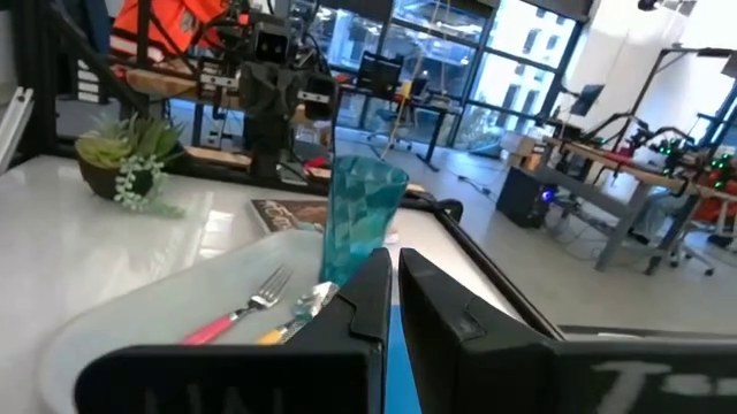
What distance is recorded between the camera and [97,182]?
0.501 meters

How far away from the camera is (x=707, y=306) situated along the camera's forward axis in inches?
104.20

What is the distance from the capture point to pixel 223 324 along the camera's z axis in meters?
0.338

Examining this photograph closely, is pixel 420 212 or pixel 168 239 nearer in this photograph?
pixel 168 239

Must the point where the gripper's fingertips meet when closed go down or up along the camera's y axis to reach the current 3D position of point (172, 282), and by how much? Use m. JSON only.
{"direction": "down", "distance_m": 0.053}

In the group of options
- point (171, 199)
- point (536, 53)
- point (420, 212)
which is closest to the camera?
point (171, 199)

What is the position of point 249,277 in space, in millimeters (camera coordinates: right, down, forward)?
(-130, 77, 413)

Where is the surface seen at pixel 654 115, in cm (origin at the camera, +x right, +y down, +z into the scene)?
(283.7, -91.3, 365.0)

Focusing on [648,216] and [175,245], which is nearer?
[175,245]

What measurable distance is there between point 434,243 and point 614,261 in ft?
9.989

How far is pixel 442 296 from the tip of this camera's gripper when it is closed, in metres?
0.035

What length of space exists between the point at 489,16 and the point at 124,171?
15.243 feet

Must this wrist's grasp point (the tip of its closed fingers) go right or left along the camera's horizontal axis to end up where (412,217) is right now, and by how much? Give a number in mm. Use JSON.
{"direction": "right", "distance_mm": 79}

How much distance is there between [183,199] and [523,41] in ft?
16.053

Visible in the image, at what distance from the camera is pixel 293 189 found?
70.0cm

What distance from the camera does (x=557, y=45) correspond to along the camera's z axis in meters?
4.586

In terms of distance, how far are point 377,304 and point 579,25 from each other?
5.622 meters

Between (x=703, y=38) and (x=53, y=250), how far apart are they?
496.1 cm

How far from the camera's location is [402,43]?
4.068 m

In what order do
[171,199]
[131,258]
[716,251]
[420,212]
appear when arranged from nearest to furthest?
[131,258] < [171,199] < [420,212] < [716,251]

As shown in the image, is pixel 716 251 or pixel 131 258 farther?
pixel 716 251

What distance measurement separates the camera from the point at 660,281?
2863mm

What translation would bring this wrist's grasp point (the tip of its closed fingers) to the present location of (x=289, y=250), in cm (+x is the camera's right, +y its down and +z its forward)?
(-10.8, 3.4, 36.0)

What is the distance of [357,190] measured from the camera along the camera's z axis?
386 mm

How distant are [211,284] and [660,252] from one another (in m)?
3.615

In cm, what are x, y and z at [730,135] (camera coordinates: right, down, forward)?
(285.5, -57.3, 291.0)

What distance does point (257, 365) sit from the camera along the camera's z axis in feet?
0.114
